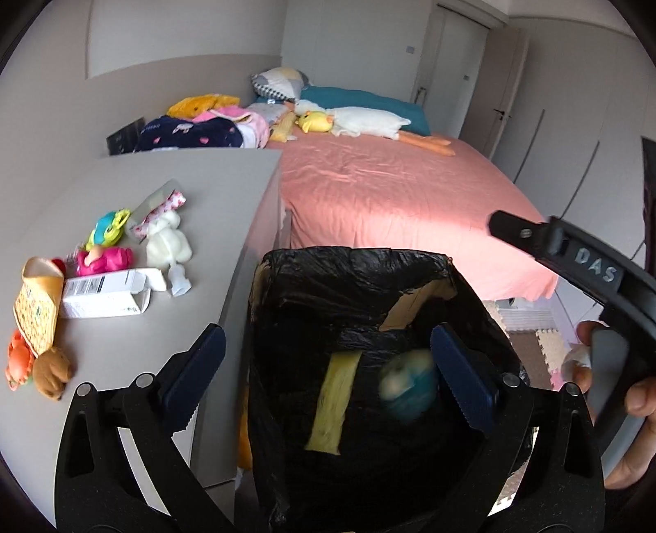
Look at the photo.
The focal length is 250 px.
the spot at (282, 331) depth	36.6 centimetres
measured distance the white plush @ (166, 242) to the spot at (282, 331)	22.2 centimetres
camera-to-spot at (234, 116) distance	73.4 centimetres
